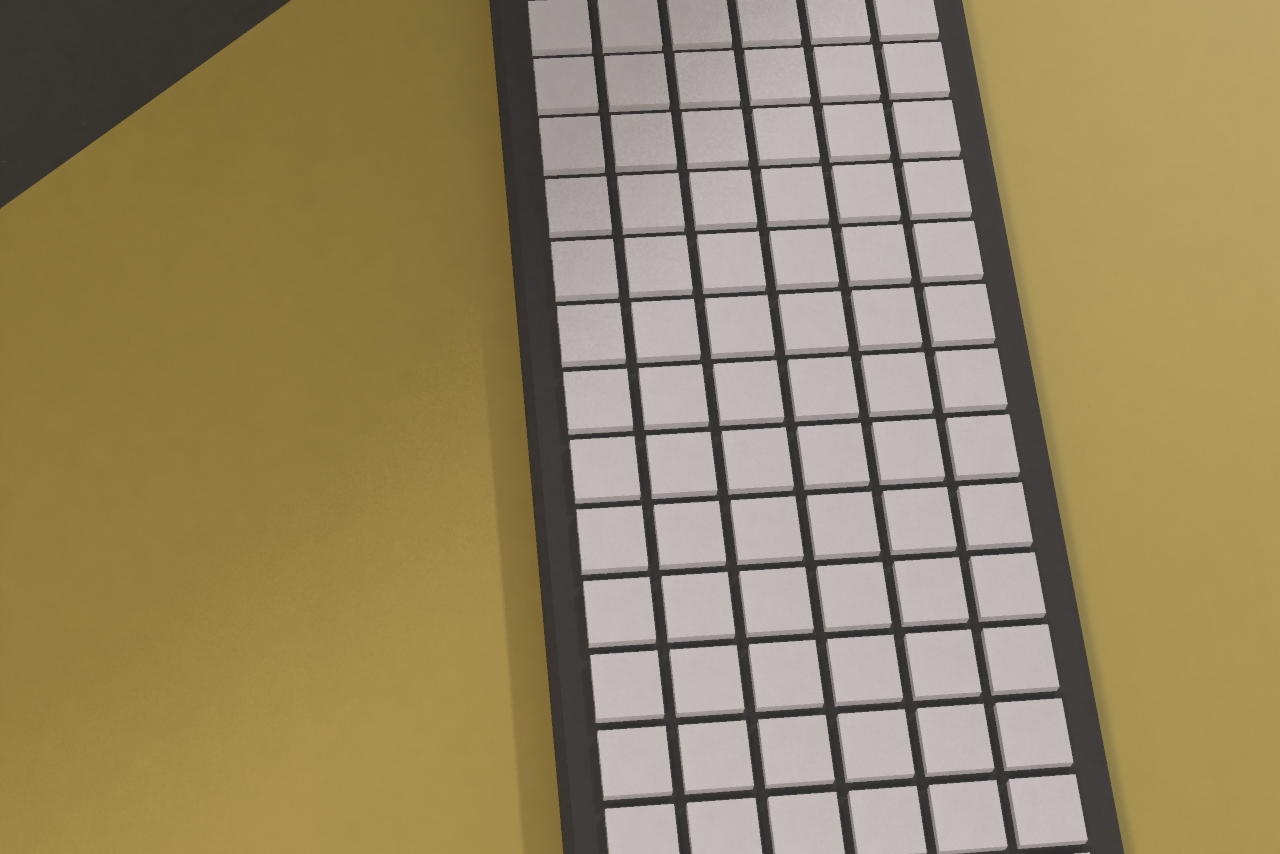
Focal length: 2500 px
Operator: What is the depth value of the surface at (154, 224)?
a) 44.0 inches
b) 15.2 inches
c) 25.8 inches
Robot: c) 25.8 inches
Operator: How far is the surface at (992, 731) to the surface at (154, 224)?
a) 10.0 inches
b) 17.8 inches
Robot: a) 10.0 inches
Operator: If I'm looking through this camera, how far away is the surface at (1193, 402)?
a) 39.4 inches
b) 60.5 inches
c) 25.7 inches
Robot: c) 25.7 inches
Operator: The surface at (481, 678) is how far from the camera?
a) 23.8 inches
b) 15.2 inches
c) 37.2 inches
Robot: a) 23.8 inches
Operator: whether the surface at (532, 14) is farther from the viewer than the surface at (715, 777)
a) No
b) Yes
Robot: b) Yes
Operator: Say the depth of the surface at (992, 731).
a) 23.3 inches
b) 15.8 inches
Robot: a) 23.3 inches
